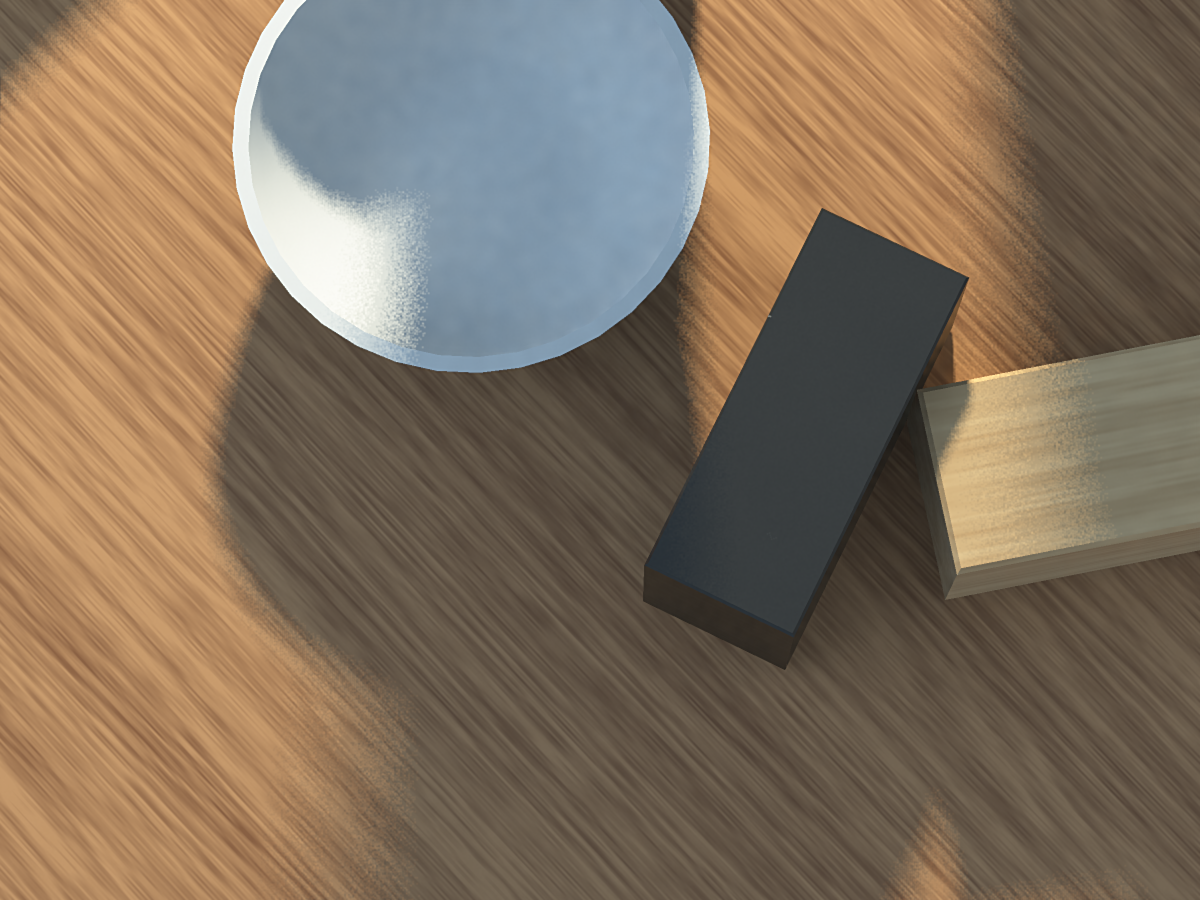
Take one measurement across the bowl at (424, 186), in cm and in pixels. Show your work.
True size ≈ 8.8 cm
Endpoints: (237, 186), (704, 186)
Size in the image = 704 − 237 = 467 px
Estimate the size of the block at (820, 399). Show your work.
True size ≈ 8.2 cm
Endpoints: (707, 632), (896, 244)
Size in the image = √((896 − 707)² + (632 − 244)²) = 432 px
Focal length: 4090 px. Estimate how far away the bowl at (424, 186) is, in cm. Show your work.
Depth = focal length × true size ÷ size in the image = 4090 × 8.8 ÷ 467 = 77.1 cm
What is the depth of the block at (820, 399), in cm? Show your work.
Depth = focal length × true size ÷ size in the image = 4090 × 8.2 ÷ 432 = 77.6 cm
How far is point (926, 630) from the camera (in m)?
0.780
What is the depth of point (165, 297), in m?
0.794
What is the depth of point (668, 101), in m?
0.780
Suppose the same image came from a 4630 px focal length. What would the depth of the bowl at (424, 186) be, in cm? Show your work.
Depth = focal length × true size ÷ size in the image = 4630 × 8.8 ÷ 467 = 87.2 cm
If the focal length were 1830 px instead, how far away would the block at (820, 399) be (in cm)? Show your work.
Depth = focal length × true size ÷ size in the image = 1830 × 8.2 ÷ 432 = 34.7 cm
